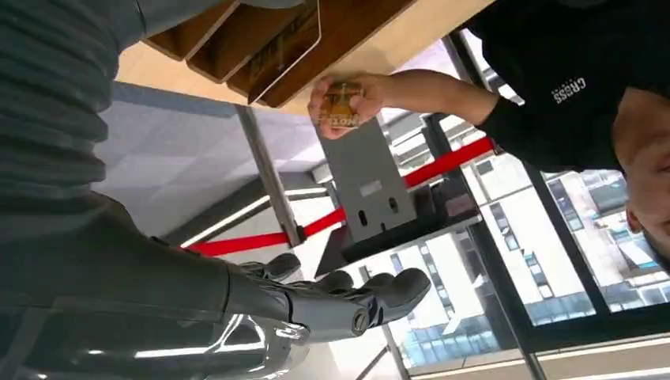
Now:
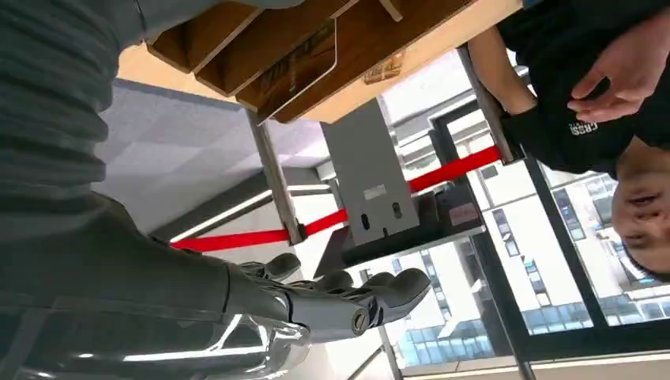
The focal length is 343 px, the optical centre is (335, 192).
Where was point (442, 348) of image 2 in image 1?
[448, 346]
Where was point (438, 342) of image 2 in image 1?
[444, 340]
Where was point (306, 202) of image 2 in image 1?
[304, 206]
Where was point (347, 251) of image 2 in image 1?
[346, 248]
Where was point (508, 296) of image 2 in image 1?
[510, 290]
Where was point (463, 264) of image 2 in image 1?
[463, 261]
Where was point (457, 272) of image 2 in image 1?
[459, 269]
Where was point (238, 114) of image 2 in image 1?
[231, 121]
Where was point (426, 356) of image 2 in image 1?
[432, 355]
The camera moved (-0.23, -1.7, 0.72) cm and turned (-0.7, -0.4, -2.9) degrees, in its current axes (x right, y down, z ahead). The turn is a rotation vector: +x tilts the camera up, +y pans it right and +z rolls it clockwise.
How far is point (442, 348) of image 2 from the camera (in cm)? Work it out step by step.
In image 1: (448, 346)
Lens distortion: small
With the camera's turn undone = (448, 346) rotated by (0.7, 0.4, 2.9) degrees = (442, 347)
Parallax in y = 347 − 348 = -1 px, too small to triangulate
Depth by eye ≈ 383.3 cm
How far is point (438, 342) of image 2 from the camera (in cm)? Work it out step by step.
In image 1: (444, 340)
Lens distortion: small
With the camera's turn undone = (444, 340) rotated by (0.7, 0.4, 2.9) degrees = (439, 341)
Parallax in x = 439 − 438 = 1 px, too small to triangulate
Depth by eye ≈ 385.4 cm
